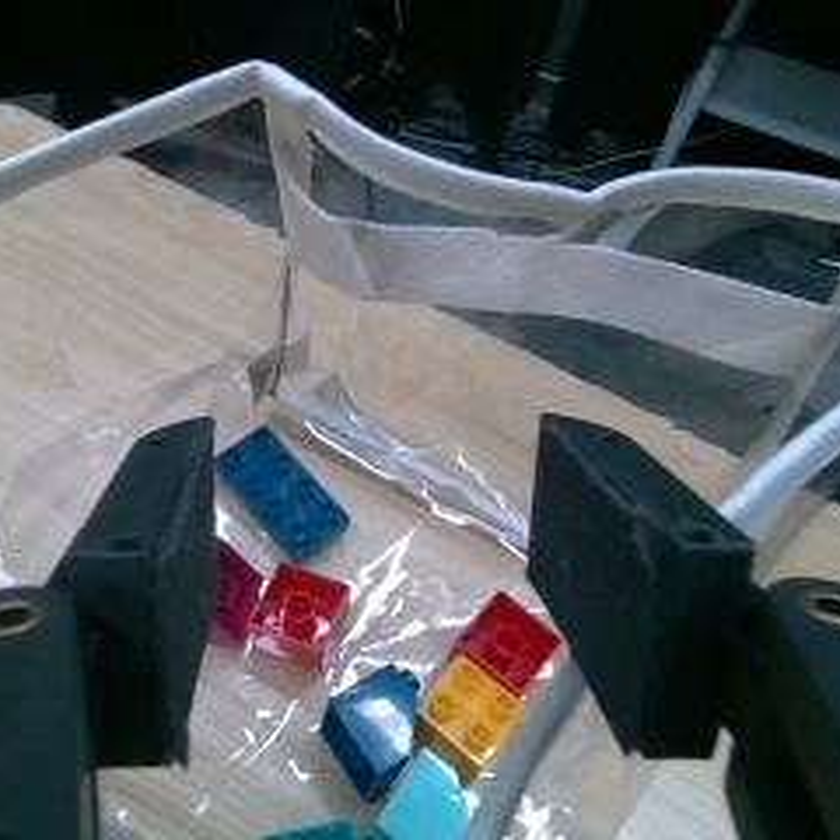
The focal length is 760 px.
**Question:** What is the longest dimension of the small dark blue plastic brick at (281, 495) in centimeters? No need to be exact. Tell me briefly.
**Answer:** Approximately 6 cm.

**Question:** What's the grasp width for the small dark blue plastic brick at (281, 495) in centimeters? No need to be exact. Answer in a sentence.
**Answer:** I'd estimate 3 cm.

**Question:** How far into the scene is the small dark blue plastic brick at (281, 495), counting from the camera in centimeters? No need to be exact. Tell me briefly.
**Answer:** Roughly 34 cm.

